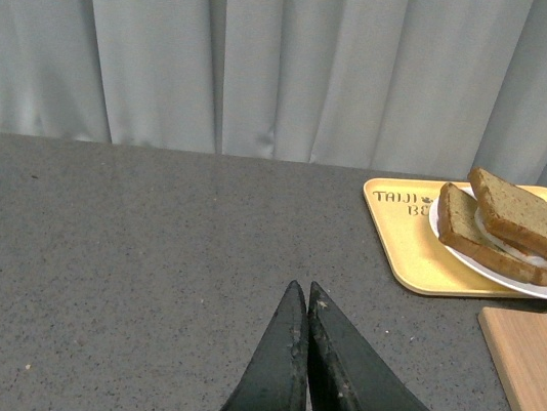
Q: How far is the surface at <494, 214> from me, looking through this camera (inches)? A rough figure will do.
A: 17 in
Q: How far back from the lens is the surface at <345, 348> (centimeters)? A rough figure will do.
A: 7 cm
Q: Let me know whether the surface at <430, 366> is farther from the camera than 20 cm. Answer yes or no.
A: Yes
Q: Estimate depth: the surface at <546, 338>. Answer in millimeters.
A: 389 mm
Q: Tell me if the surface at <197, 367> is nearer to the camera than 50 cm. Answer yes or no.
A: Yes
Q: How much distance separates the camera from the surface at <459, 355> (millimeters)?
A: 379 mm
